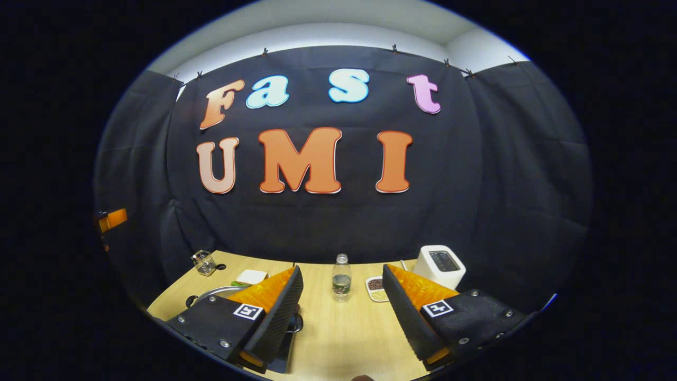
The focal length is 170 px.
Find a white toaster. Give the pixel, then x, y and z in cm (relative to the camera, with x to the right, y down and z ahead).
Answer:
(439, 266), at (29.6, 24.0, 39.5)

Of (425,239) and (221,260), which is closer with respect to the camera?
(221,260)

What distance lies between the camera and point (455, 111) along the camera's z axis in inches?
26.44

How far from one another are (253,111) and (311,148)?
1.216 ft

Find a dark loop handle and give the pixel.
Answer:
(296, 323)

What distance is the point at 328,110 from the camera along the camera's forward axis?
0.648m

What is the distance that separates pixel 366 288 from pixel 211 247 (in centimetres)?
86.6

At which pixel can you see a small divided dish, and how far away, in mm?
(375,287), 504 mm

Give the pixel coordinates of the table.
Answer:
(344,339)

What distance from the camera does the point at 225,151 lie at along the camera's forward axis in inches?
25.52

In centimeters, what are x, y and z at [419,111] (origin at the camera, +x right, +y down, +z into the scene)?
(39.3, -45.5, 66.4)

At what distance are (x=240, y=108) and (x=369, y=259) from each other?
1074 mm

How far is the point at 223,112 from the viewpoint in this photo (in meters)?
0.627

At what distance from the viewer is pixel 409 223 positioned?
2.533 ft

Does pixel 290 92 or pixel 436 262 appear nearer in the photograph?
pixel 436 262

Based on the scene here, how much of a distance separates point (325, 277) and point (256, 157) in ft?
2.063

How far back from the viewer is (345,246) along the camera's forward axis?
0.773 metres

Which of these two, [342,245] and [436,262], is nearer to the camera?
[436,262]

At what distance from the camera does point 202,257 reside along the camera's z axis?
0.489m

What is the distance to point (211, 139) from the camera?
63.9cm

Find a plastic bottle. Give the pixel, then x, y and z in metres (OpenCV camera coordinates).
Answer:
(341,278), at (0.007, 0.263, 0.420)

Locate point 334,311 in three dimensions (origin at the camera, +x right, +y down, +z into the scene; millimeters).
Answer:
(-14, 404, 403)
